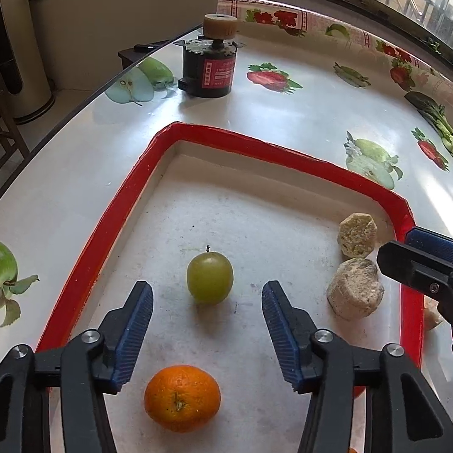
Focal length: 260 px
Planning a pinch grasp on the green grape-like fruit at (209, 271): how wide is it? Answer: around 0.024 meters
How far is the green grape-like fruit at (209, 271) from me, looking through this camera? Answer: around 0.127 meters
